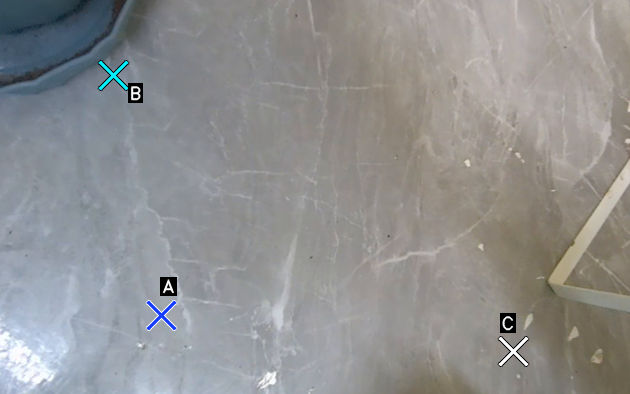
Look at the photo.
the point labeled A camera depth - 7.4 inches
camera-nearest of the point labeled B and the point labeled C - the point labeled B
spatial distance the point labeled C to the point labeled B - 10.3 inches
